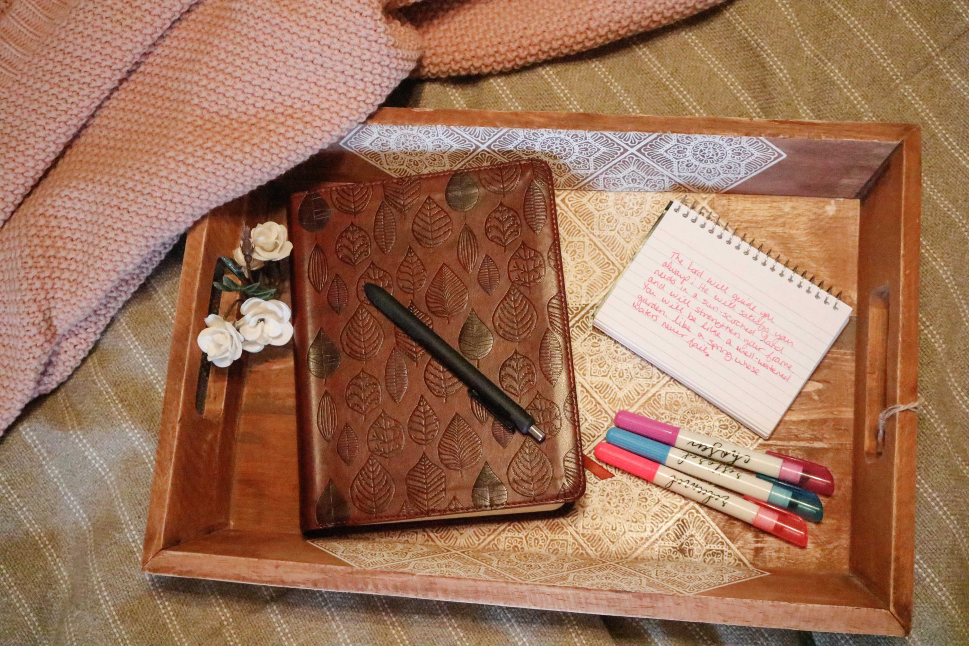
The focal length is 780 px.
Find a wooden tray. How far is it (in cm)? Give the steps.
Position in the image: (660, 533)
Edge pixels: (160, 457), (916, 335)
Apparent span = sqrt((916 - 160)^2 + (457 - 335)^2) = 766 px
Physical span ≈ 47.3 cm
Depth = focal length * physical span / apparent span = 780 * 47.3 / 766 = 48.2 cm
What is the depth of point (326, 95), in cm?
47.2
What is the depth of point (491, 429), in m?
0.470
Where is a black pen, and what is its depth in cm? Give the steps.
Position in the image: (454, 362)
Edge pixels: (365, 285), (541, 440)
Apparent span = sqrt((541 - 365)^2 + (440 - 285)^2) = 235 px
Physical span ≈ 14.1 cm
Depth = focal length * physical span / apparent span = 780 * 14.1 / 235 = 46.8 cm
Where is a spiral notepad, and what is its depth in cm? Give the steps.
Position in the image: (723, 316)
Edge pixels: (632, 261), (812, 372)
Apparent span = sqrt((812 - 632)^2 + (372 - 261)^2) = 211 px
Physical span ≈ 13.6 cm
Depth = focal length * physical span / apparent span = 780 * 13.6 / 211 = 50.3 cm
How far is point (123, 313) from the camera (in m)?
0.524
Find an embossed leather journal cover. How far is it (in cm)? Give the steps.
Position in the image: (406, 392)
Edge pixels: (424, 517), (438, 174)
Apparent span = sqrt((438 - 424)^2 + (517 - 174)^2) = 343 px
Physical span ≈ 21.2 cm
Depth = focal length * physical span / apparent span = 780 * 21.2 / 343 = 48.2 cm
